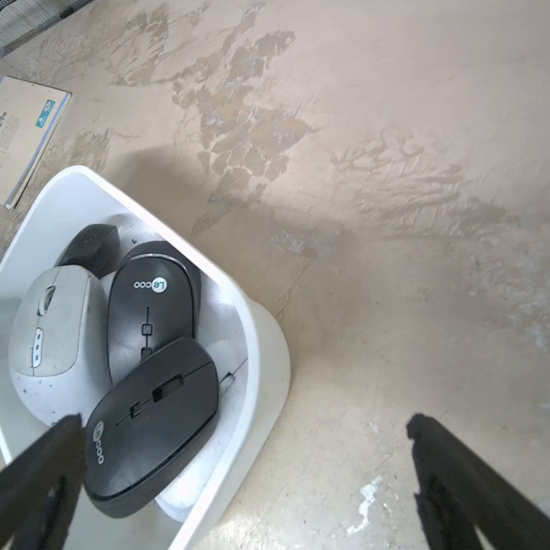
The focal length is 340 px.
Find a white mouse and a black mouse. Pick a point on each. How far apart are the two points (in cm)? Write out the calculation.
White mouse: pixel (58, 342), depth ≈ 21.9 cm
Black mouse: pixel (151, 423), depth ≈ 17.2 cm
Gap across the image ≈ 7.8 cm
Depth gap = 21.9 - 17.2 = 4.7 cm
Straight-line distance = √(gap across the image² + depth gap²) = √(7.8² + 4.7²) = 9.1 cm
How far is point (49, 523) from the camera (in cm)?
8.2
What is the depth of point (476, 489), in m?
0.070
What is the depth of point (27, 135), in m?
0.477
